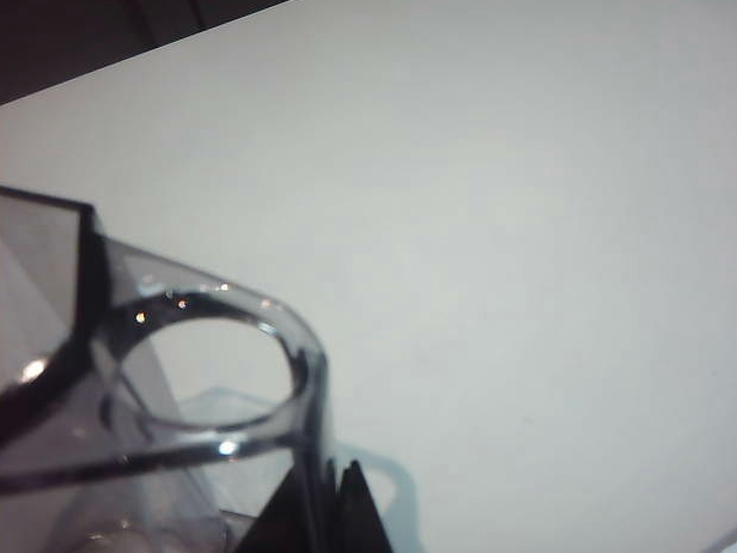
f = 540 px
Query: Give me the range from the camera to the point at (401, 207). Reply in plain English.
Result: Looks like 25.8 centimetres.
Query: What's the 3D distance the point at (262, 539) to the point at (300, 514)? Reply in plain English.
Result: I'd say 0.8 centimetres.
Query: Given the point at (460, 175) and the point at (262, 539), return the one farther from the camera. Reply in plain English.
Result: Looks like the point at (460, 175).
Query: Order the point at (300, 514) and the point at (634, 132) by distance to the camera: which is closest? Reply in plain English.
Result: The point at (300, 514), by the look of it.
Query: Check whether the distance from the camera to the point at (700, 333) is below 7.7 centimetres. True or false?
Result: false
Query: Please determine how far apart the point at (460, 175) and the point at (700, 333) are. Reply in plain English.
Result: It comes to 13.3 centimetres.
